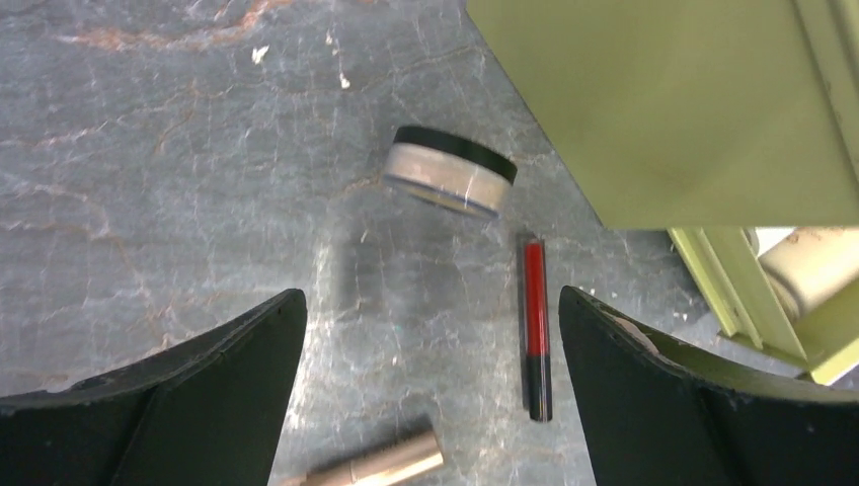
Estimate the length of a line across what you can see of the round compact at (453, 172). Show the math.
Physical span ≈ 5.7 cm
Edge pixels: (390, 149), (507, 192)
Apparent span = sqrt((507 - 390)^2 + (192 - 149)^2) = 125 px
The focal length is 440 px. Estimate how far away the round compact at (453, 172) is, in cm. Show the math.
Depth = focal length * physical span / apparent span = 440 * 5.7 / 125 = 20.1 cm
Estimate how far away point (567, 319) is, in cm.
14.0
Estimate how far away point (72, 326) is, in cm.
23.2
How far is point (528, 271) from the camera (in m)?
0.245
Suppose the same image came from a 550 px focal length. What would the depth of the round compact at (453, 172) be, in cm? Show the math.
Depth = focal length * physical span / apparent span = 550 * 5.7 / 125 = 25.1 cm
